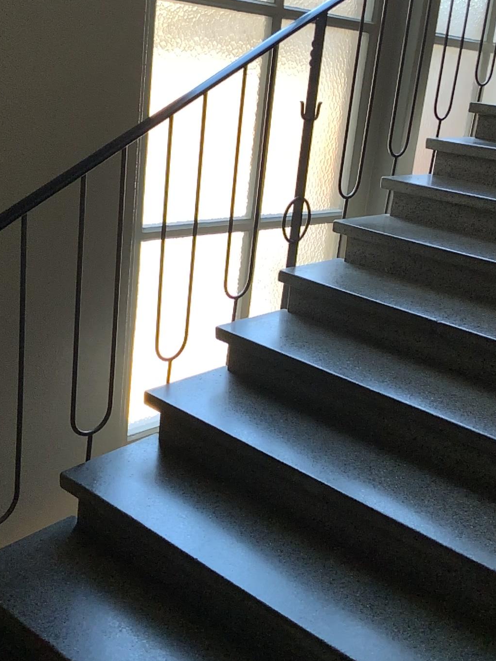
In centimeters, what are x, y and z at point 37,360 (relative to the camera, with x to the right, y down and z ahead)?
(-67, 9, 250)

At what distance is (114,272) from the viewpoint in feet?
8.39

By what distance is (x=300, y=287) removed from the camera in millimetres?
2768

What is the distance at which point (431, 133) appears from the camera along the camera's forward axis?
3381mm

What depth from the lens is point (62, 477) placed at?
91.6 inches

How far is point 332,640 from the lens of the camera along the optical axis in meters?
1.74

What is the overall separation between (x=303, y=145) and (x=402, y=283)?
2.02 feet

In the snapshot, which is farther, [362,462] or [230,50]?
[230,50]

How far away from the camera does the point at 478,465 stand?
2108mm

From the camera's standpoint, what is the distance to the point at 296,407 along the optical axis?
2.49m

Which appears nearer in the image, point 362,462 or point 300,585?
point 300,585

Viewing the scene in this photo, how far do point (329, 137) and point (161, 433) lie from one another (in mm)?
1681

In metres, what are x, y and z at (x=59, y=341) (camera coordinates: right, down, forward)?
(-0.62, 0.04, 2.55)

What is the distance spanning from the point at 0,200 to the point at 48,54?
0.44 m

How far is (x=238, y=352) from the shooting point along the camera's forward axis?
8.51 feet

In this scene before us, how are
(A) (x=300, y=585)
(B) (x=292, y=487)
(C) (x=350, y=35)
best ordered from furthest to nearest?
(C) (x=350, y=35) → (B) (x=292, y=487) → (A) (x=300, y=585)

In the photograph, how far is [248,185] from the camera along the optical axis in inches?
103

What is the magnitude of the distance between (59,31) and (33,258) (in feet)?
2.22

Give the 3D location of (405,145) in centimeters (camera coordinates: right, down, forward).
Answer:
(76, -90, 370)

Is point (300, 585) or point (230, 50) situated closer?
point (300, 585)

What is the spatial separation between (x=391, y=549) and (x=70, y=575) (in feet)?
2.73

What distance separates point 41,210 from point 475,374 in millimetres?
1420

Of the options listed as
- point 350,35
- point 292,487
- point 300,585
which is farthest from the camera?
point 350,35
